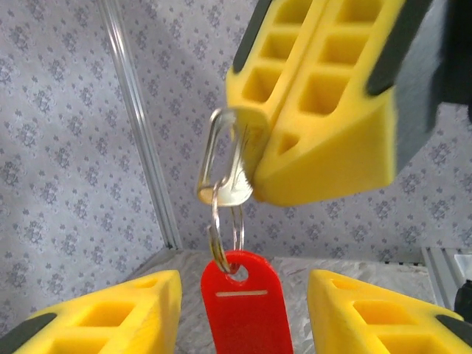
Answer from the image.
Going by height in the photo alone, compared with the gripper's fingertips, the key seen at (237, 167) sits higher.
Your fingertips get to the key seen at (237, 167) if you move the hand 0.2 cm left, 4.2 cm up and 0.2 cm back.
